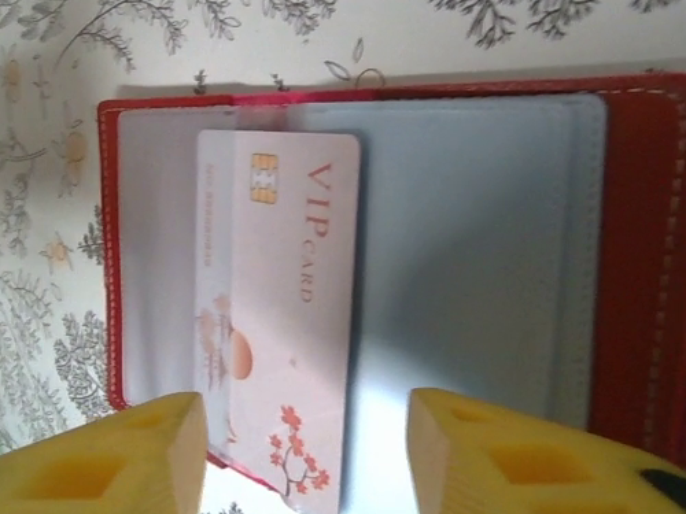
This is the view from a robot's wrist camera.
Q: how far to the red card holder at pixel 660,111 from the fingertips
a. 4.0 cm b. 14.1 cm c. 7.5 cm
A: c. 7.5 cm
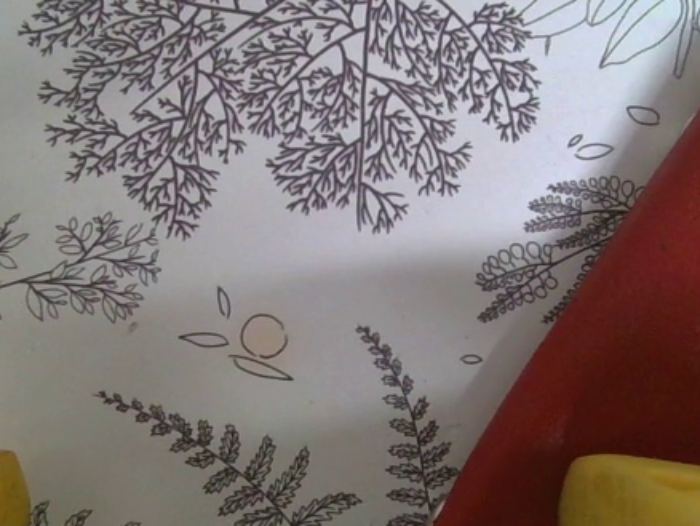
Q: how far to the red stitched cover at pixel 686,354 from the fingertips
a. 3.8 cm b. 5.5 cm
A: b. 5.5 cm
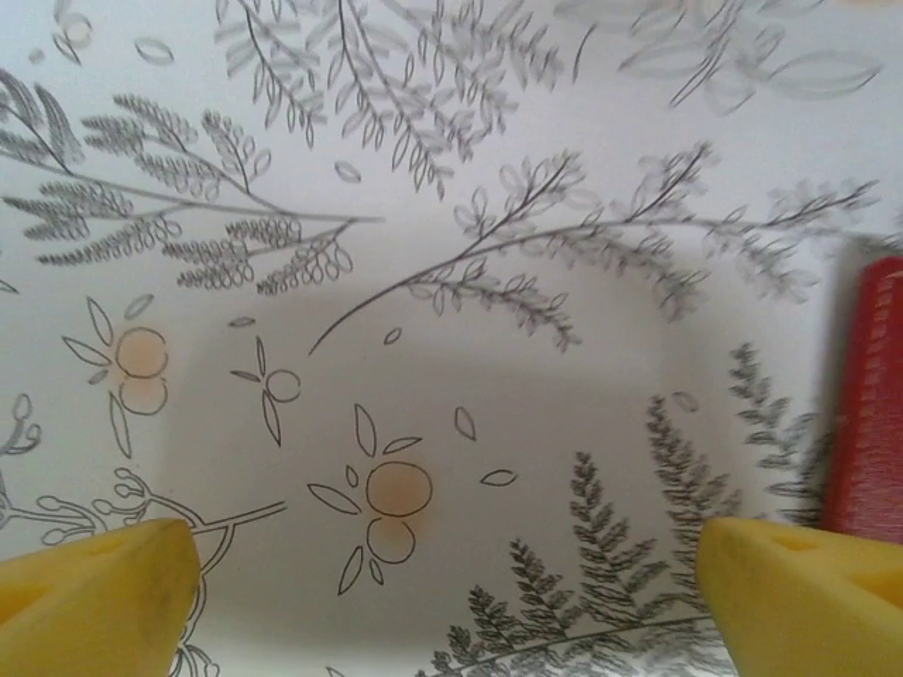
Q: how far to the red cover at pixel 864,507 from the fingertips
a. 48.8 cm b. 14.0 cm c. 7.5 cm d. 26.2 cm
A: c. 7.5 cm
